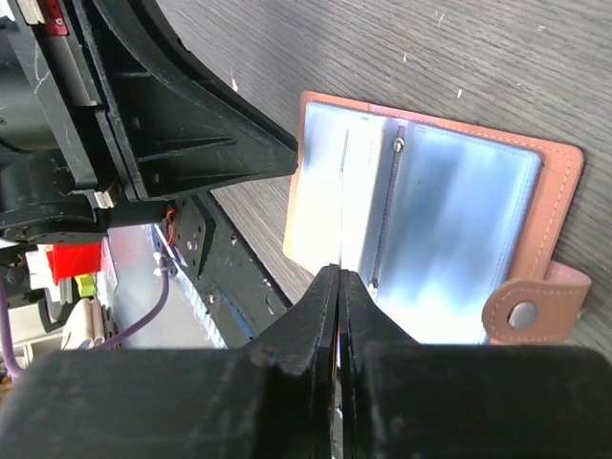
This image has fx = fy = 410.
Depth to the spot at pixel x=292, y=43, please.
Approx. 24.9 cm.
Of the credit card seen at x=342, y=206 and the spot at pixel x=25, y=349, which is a longer way from the camera?
The spot at pixel x=25, y=349.
Quick one: the spot at pixel x=132, y=197 or the spot at pixel x=220, y=212, which is farther out from the camera?
The spot at pixel x=220, y=212.
